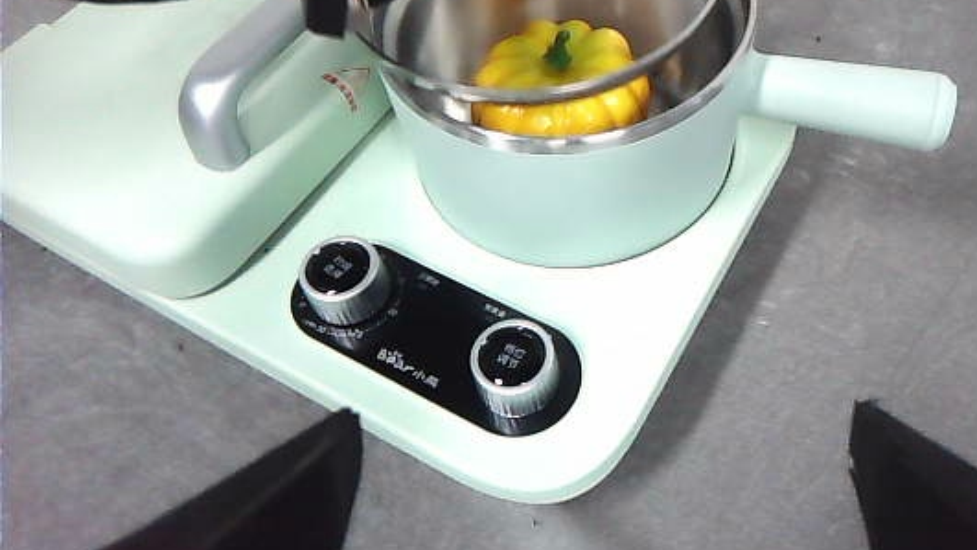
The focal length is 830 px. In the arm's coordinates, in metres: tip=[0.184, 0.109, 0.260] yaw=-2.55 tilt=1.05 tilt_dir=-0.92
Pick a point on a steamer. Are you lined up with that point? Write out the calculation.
Steamer: at (591, 192)
Spot straight below the gripper: below the picture
Offset right in the picture ≈ -0.017 m
Offset up in the picture ≈ 0.159 m
Picture right, in the arm's axes = (cos(yaw), sin(yaw)) = (cos(-2.55), sin(-2.55)) = (-0.830, -0.558)
Picture up, in the arm's axes = (-sin(yaw), cos(yaw)) = (0.558, -0.830)
Move = offset right * picture right + offset up * picture up = -0.017 * (-0.830, -0.558) + 0.159 * (0.558, -0.830) = (0.103, -0.122) m
Target = tip + move = (0.184, 0.109) + (0.103, -0.122) = (0.287, -0.013) m
Distance to move = sqrt(0.103^2 + (-0.122)^2) = 0.160 m
Lined up (within 0.02 m)? 0.160 >= 0.02, so no
